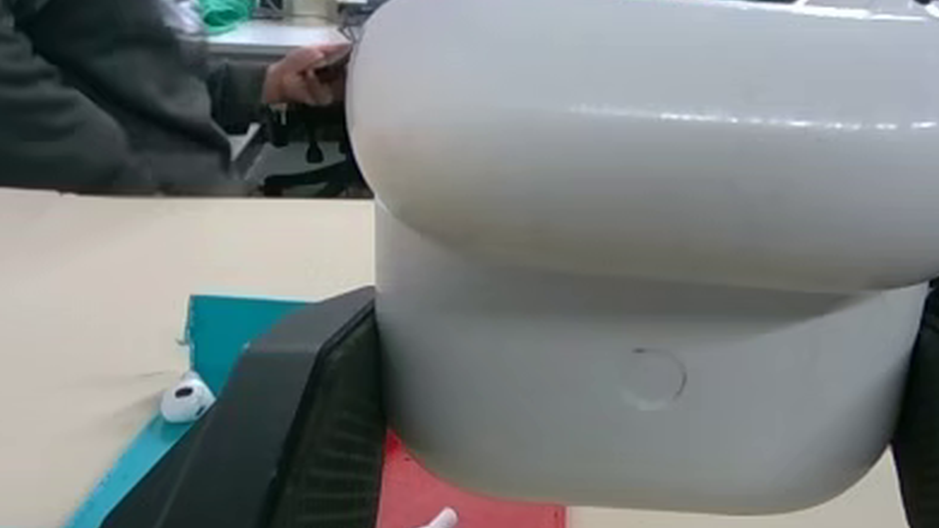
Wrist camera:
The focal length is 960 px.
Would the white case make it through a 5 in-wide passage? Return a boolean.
true

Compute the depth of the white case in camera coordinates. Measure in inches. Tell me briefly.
It's 3.0 in away.

